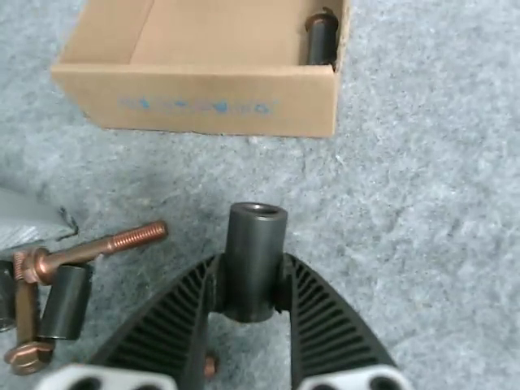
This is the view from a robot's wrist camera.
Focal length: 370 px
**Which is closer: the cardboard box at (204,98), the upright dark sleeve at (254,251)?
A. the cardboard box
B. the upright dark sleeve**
B

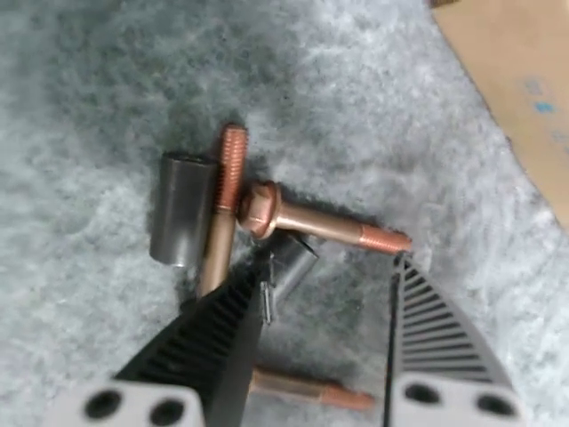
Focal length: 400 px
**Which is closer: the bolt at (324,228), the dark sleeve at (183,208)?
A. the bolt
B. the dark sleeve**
B

